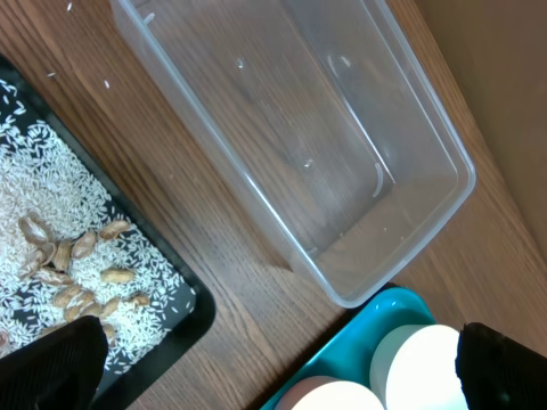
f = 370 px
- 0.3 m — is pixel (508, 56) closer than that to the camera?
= Nope.
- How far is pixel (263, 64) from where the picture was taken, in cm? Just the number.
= 37.3
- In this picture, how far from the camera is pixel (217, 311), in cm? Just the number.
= 35.0
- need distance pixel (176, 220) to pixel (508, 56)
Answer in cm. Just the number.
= 39.0
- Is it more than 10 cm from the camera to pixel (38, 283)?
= Yep.
